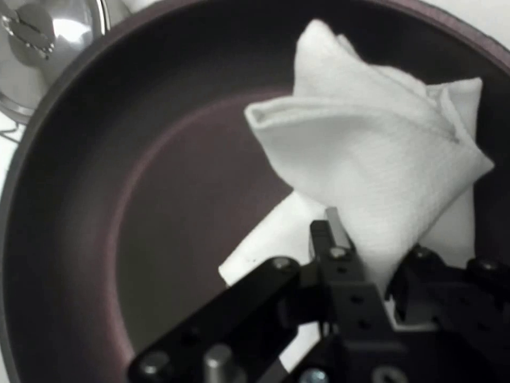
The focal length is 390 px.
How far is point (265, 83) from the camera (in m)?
0.22
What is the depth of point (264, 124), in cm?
14.9
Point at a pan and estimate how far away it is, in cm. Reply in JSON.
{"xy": [144, 185], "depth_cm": 25.5}
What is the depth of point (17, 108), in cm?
23.4
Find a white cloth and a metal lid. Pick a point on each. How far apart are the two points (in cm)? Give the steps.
White cloth: pixel (368, 139), depth: about 13.8 cm
Metal lid: pixel (30, 35), depth: about 22.8 cm
Difference across the image: about 19.1 cm
Depth difference = 22.8 - 13.8 = 9.0 cm
Total distance = sqrt(difference across the image^2 + depth difference^2) = sqrt(19.1^2 + 9.0^2) = 21.1 cm
